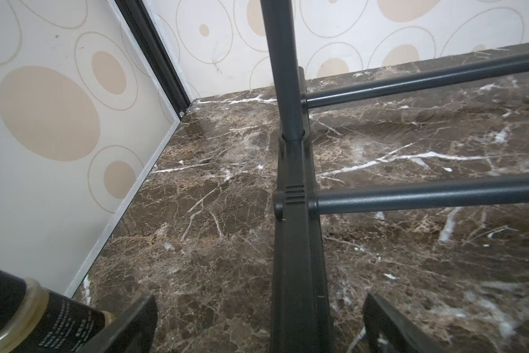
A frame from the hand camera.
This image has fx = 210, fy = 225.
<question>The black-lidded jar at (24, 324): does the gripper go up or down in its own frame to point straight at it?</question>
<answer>Down.</answer>
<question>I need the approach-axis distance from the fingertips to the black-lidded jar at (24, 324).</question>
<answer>1.1cm.</answer>
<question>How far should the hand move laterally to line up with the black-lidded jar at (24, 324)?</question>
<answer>Left 13.4cm.</answer>
